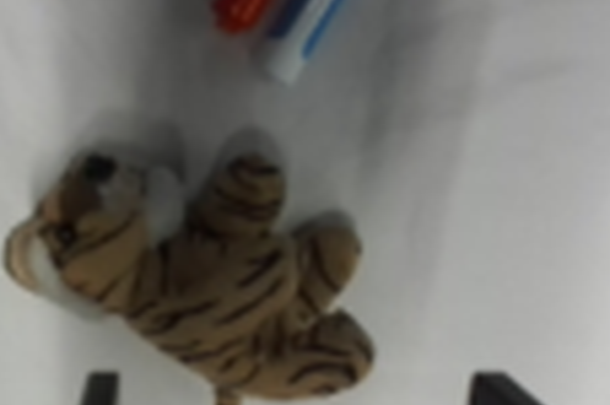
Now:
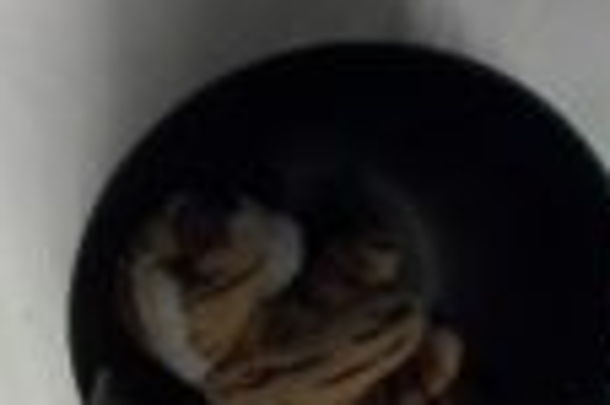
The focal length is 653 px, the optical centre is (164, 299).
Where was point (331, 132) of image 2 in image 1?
out of view
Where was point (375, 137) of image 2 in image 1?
out of view
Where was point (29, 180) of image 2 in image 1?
out of view
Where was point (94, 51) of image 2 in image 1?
out of view
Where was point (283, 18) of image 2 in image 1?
out of view
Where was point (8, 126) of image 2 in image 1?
out of view
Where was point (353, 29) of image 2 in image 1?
out of view
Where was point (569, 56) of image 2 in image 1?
out of view
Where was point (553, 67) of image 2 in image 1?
out of view
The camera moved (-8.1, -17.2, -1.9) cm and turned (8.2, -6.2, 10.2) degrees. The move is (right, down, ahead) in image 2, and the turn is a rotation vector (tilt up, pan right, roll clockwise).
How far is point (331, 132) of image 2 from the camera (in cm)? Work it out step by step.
Match in image 1: out of view, so can't triangulate
Depth by eye: about 24.5 cm
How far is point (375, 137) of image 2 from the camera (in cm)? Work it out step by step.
Match in image 1: out of view, so can't triangulate
Depth by eye: about 24.3 cm
